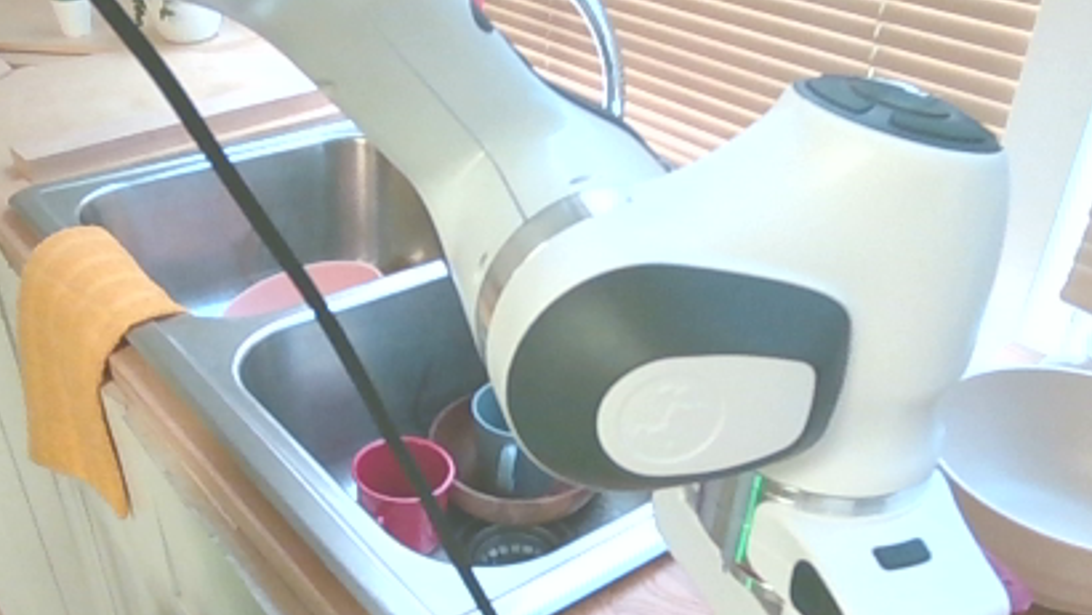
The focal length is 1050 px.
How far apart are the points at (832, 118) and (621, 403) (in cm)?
10.6
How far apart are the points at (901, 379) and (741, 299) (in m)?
0.073
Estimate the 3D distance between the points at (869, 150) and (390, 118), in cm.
16.5
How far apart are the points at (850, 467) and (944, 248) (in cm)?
8.4
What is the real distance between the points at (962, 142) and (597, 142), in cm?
12.5
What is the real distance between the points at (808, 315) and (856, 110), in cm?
6.3
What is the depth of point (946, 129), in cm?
31.0
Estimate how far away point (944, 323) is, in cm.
33.4
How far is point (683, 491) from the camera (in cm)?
50.4
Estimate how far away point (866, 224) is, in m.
0.315
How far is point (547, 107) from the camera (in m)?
0.393
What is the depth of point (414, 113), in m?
0.378
